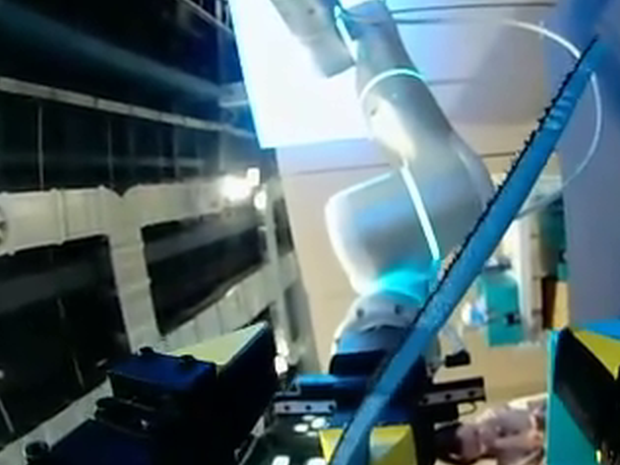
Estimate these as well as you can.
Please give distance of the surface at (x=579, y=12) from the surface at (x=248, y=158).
5.23 m.
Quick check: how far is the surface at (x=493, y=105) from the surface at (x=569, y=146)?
1.37 m.
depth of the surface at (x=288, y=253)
5.64 m.
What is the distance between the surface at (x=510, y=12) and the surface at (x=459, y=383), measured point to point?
2.15 m.
